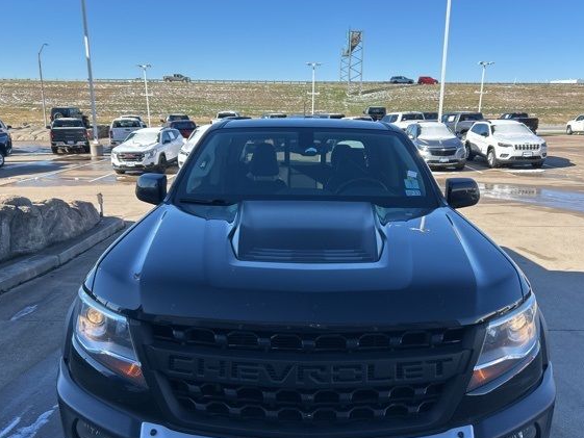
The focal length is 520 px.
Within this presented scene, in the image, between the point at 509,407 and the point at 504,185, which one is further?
the point at 504,185

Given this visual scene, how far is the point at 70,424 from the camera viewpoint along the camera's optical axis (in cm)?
197

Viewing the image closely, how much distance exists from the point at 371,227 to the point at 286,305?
870 mm

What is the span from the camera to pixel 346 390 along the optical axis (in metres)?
1.73

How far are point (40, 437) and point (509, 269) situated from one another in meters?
2.69

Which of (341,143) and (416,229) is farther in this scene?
(341,143)

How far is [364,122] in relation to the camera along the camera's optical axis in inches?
160

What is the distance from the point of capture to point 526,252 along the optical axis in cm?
719

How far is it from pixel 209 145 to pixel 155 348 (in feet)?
7.00

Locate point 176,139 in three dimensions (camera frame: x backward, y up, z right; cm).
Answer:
(-2120, 322, -470)

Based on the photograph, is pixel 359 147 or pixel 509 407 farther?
pixel 359 147

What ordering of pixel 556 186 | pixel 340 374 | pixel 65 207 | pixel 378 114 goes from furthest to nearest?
pixel 378 114 → pixel 556 186 → pixel 65 207 → pixel 340 374

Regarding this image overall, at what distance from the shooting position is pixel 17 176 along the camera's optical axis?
1825 centimetres

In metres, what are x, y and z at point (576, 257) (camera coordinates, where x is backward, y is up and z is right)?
(-6.95, -0.52, 3.83)

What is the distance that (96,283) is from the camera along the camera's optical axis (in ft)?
6.83

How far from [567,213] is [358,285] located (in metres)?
10.1

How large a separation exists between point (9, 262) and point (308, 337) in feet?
18.4

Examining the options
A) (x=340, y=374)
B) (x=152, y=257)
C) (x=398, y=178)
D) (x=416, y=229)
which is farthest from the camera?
(x=398, y=178)

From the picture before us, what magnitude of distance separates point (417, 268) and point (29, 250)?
5.96 meters

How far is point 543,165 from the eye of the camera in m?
20.1

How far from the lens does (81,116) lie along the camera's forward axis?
38.5 meters

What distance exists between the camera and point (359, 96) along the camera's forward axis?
78.6 m

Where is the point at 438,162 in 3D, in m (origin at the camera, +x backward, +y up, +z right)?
(-18.84, 2.04, 5.33)
